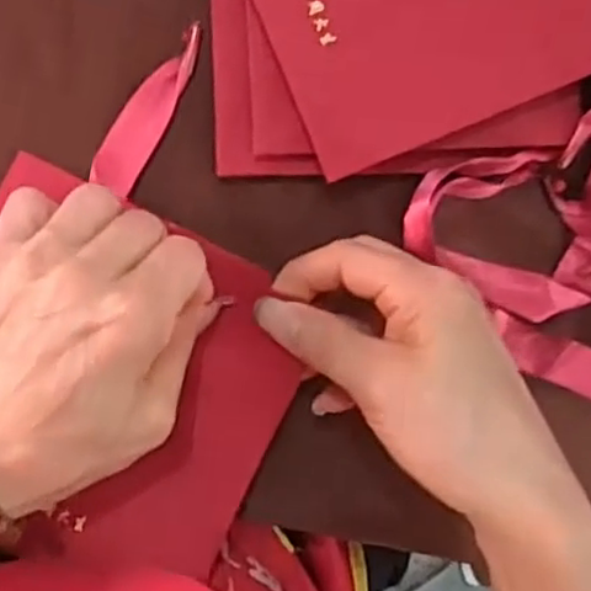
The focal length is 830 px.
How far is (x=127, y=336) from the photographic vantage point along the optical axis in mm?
250

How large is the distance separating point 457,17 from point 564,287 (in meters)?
0.123

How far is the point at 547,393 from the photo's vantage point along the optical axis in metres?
0.416

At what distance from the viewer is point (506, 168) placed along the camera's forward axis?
13.72 inches

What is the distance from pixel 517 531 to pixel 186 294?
12.9cm

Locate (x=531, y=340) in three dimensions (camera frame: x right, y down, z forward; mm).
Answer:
(100, 19, 365)

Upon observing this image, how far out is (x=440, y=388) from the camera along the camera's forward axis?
0.278 m

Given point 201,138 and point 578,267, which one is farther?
point 578,267

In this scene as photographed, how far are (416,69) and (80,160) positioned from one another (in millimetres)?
140

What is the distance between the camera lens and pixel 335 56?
0.324 meters

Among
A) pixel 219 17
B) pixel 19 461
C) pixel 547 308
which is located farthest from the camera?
pixel 547 308

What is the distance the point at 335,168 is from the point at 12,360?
14.7 cm

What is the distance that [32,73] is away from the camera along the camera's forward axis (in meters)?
0.325

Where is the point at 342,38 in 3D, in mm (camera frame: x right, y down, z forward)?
(19, -101, 323)

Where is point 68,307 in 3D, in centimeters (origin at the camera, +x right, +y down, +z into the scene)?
(-6.8, 0.4, 24.8)

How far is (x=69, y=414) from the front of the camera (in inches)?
9.86

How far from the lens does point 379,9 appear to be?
1.060 ft

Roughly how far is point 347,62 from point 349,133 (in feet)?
0.092

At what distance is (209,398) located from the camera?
0.331 m

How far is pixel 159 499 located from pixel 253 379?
59 millimetres

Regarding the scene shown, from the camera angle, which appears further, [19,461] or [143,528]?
[143,528]

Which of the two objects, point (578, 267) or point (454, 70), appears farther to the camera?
point (578, 267)

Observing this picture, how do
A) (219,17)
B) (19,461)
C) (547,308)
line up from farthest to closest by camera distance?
(547,308) > (219,17) > (19,461)
